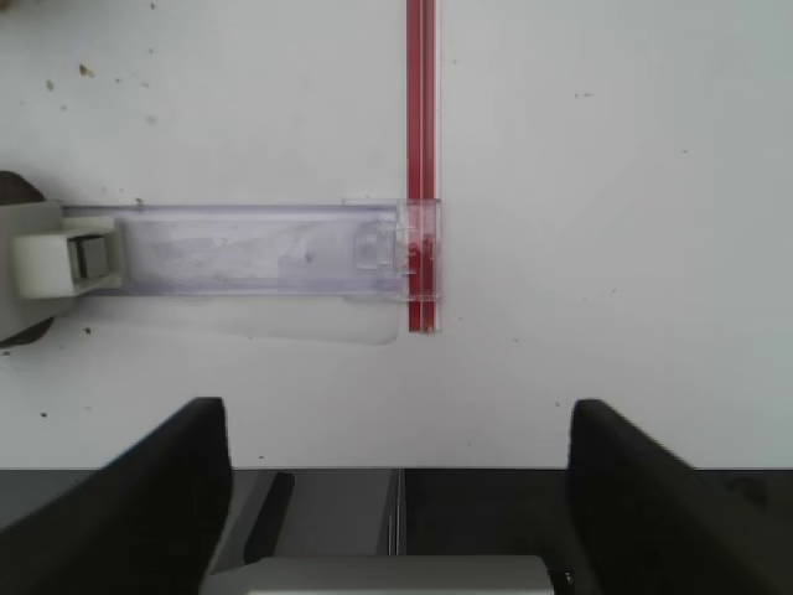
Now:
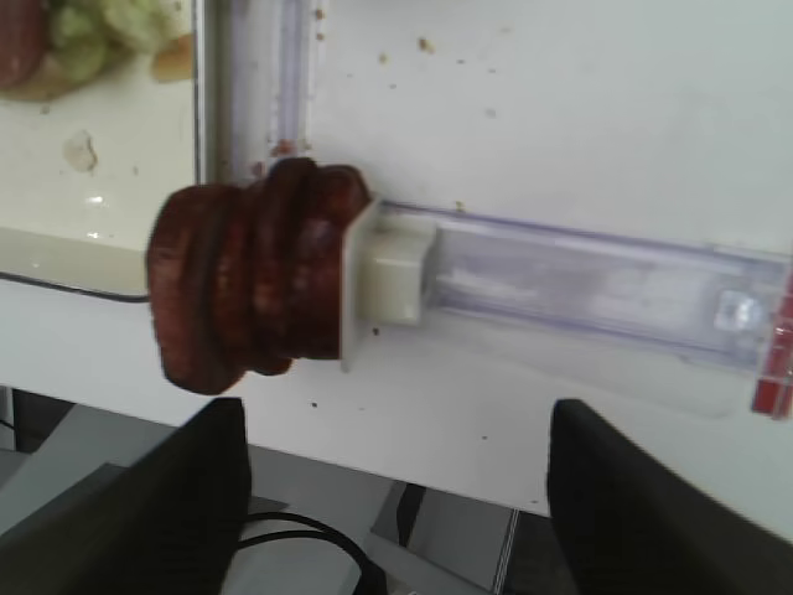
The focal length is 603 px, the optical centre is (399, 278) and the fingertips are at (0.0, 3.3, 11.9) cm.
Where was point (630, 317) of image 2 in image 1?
[296, 273]
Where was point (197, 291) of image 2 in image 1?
out of view
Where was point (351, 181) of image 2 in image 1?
[7, 181]
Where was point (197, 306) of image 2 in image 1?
out of view
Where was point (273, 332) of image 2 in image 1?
out of view
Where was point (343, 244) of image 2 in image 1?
out of view
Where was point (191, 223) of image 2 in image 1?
out of view
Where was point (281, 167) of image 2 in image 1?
out of view
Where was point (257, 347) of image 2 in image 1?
out of view
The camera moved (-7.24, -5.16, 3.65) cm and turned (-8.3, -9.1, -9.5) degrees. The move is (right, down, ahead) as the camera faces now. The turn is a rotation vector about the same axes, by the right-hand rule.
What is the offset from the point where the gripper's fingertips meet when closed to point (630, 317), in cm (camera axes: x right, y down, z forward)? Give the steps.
In image 1: (296, 273)
Lens distortion: small
Corrected for the turn = (296, 273) rotated by (8.3, 9.1, 9.5) degrees = (401, 177)
Shift in x = 401 − 630 = -229 px
Pixels from centre = 401 − 399 = 2 px
Depth = (focal length × move right − pixels from centre × move ahead) / shift = (603 × (-7.24) − 2 × 3.65) / (-229) = (-4365.72 − 7.3) / (-229) = -4373.02 / (-229) = 19.1 cm
Right of the camera = (x − centre x) × depth / focal length = (630 − 399) × 19.1 / 603 = 7.3 cm
Down from the camera = (y − centre y) × depth / focal length = (317 − 278) × 19.1 / 603 = 1.2 cm
From the fingertips = (right, down, depth) − fingertips = (7.3, 1.2, 19.1) − (0.0, 3.3, 11.9) = (7.3, -2.1, 7.2) cm
Would the fingertips close on that exact spot? no
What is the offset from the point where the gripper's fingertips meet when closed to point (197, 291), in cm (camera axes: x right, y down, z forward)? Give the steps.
In image 1: out of view, so can't triangulate
Depth by eye ≈ 15.1 cm
Right of the camera = (x − centre x) × depth / focal length = (197 − 399) × 15.1 / 603 = -5.1 cm
Down from the camera = (y − centre y) × depth / focal length = (291 − 278) × 15.1 / 603 = 0.3 cm
From the fingertips = (right, down, depth) − fingertips = (-5.1, 0.3, 15.1) − (0.0, 3.3, 11.9) = (-5.1, -3.0, 3.2) cm
Would the fingertips close on that exact spot? no
